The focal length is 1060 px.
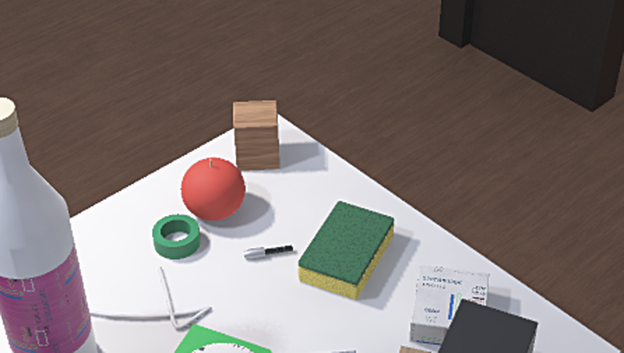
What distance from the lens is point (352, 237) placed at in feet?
3.642

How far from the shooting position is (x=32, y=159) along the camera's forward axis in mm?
2264

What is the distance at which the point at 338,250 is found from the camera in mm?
1097

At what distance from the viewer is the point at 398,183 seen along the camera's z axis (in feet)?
7.204

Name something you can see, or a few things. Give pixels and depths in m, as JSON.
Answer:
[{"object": "bottle", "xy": [31, 258], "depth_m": 0.896}]

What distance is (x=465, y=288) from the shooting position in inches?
41.61

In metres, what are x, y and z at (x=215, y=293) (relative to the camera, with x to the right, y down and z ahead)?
(-0.098, 0.119, 1.094)

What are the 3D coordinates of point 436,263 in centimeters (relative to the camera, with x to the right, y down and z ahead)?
(13.1, 9.1, 112.1)

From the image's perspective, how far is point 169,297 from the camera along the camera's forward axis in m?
1.085

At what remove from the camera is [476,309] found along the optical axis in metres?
0.969

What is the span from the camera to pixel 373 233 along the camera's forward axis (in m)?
1.114
